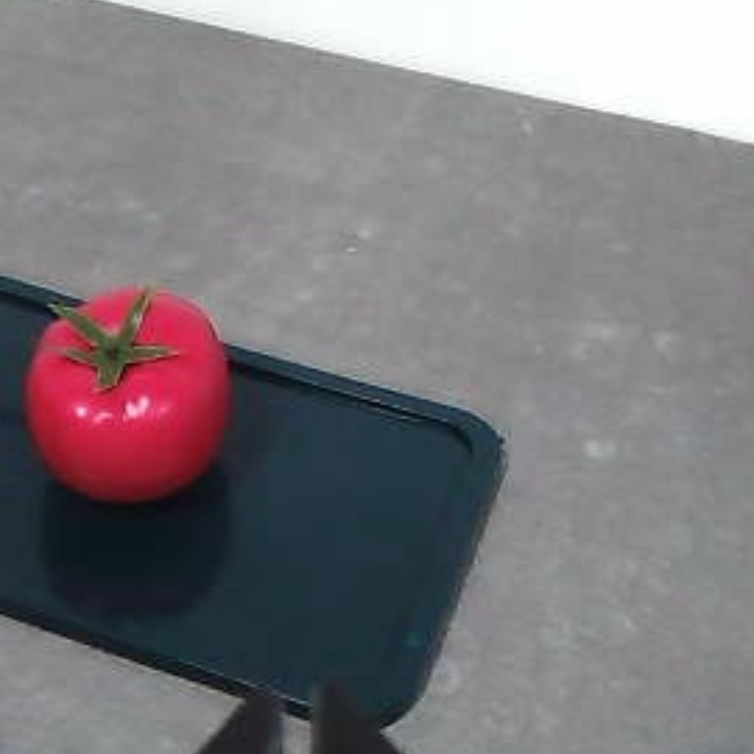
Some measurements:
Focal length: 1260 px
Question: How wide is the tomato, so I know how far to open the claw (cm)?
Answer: 7.5 cm

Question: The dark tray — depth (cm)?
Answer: 48.3 cm

